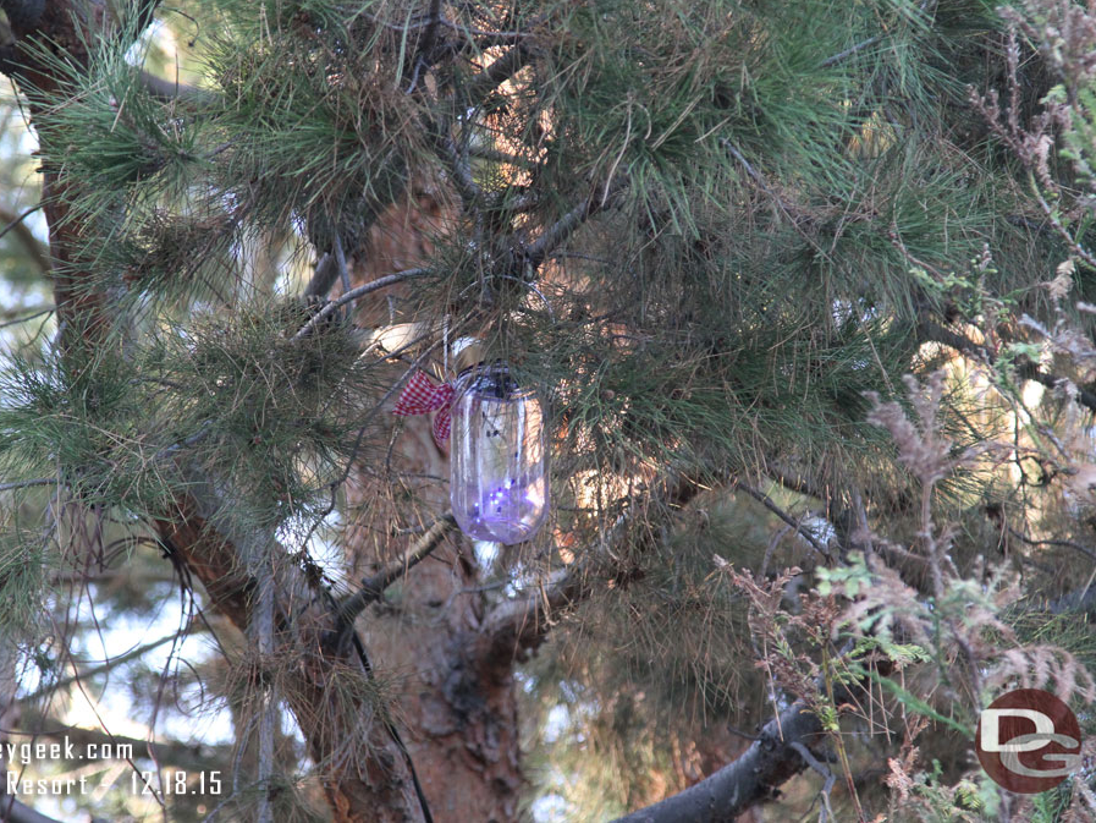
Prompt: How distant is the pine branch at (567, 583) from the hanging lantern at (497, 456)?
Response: 1.0 feet

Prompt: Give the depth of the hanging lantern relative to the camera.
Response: 5.8 feet

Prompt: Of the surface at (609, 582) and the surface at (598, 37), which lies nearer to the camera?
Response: the surface at (598, 37)

